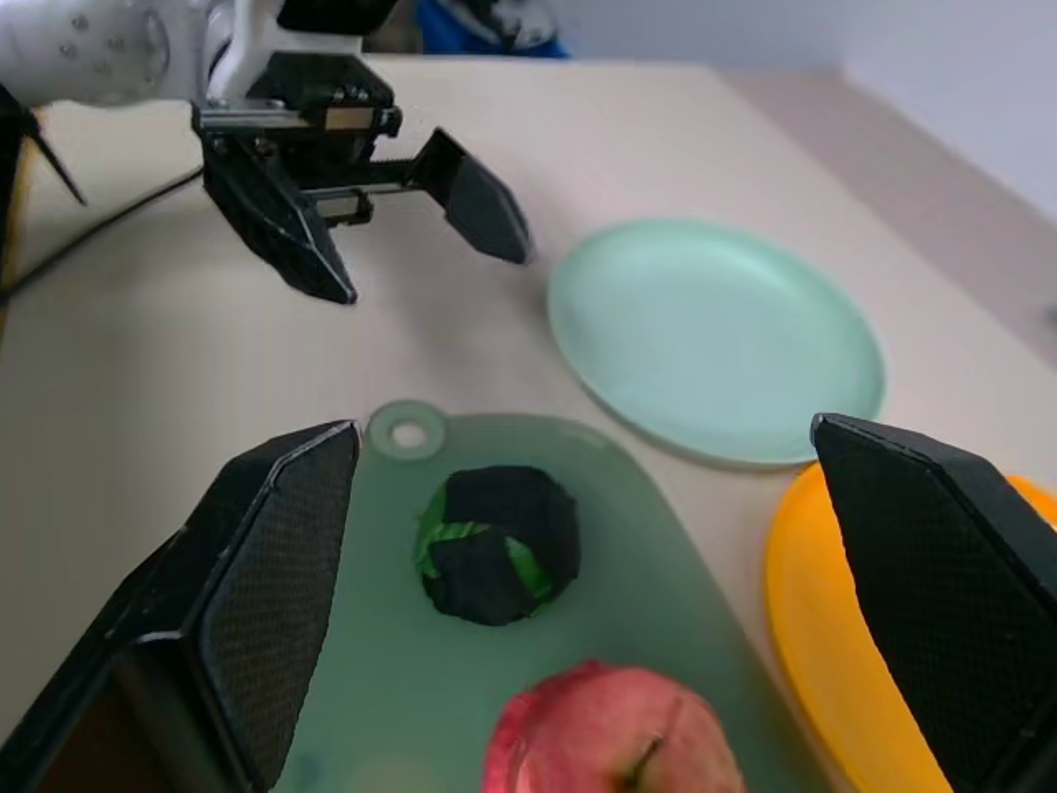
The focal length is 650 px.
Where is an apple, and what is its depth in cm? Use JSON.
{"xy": [611, 744], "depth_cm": 17.5}
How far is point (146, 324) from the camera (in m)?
0.335
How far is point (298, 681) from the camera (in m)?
0.075
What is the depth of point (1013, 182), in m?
0.577
